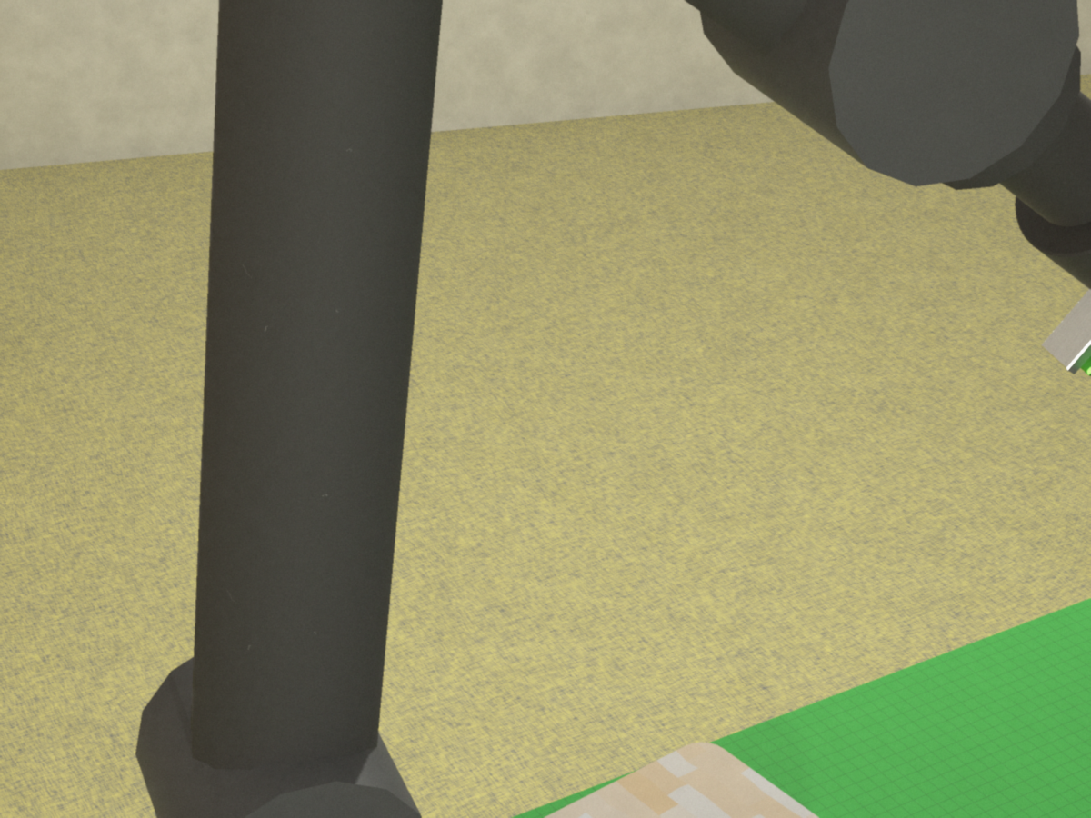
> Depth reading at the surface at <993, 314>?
3.32 meters
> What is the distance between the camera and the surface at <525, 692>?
2.39 meters
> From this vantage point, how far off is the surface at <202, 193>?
3.72 meters
